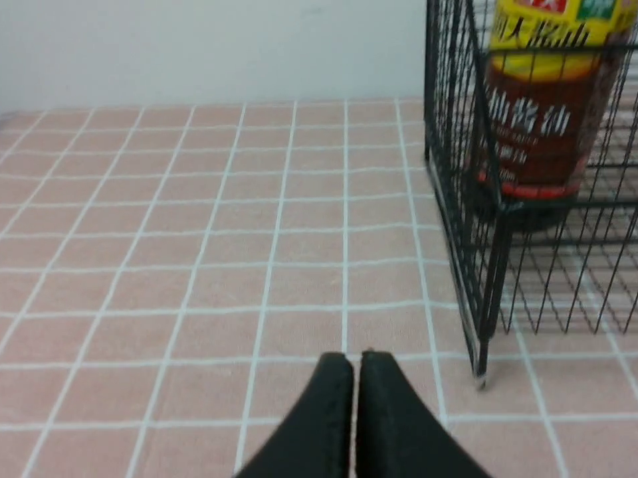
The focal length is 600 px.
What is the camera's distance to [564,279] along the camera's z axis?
35.9 cm

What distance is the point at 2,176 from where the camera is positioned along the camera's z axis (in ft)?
1.64

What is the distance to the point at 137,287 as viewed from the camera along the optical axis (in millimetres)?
380

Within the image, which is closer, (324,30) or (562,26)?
(562,26)

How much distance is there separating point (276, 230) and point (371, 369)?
0.32 metres

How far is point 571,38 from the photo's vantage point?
261 mm

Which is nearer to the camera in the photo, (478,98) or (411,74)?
(478,98)

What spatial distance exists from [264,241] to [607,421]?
0.23m

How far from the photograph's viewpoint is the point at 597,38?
0.849 feet

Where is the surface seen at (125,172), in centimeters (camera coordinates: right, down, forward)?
(-15.6, -5.4, 49.5)

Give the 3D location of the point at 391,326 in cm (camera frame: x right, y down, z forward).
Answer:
(4.1, 5.0, 33.8)

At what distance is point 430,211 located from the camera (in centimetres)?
42.7

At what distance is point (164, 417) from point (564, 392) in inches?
7.84

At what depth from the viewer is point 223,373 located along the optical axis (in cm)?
31.9

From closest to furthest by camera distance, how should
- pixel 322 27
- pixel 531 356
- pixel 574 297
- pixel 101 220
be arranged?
pixel 531 356 < pixel 574 297 < pixel 101 220 < pixel 322 27

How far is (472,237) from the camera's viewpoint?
335 mm

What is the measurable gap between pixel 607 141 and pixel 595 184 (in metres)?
0.07

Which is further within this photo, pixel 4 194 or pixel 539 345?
pixel 4 194

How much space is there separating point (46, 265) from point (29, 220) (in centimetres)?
6.1

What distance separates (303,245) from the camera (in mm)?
404

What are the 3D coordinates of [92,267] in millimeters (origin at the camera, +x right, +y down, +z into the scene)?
(-147, 19, 397)

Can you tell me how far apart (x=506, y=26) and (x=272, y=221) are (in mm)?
211

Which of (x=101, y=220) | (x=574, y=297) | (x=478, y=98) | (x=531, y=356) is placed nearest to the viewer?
(x=478, y=98)
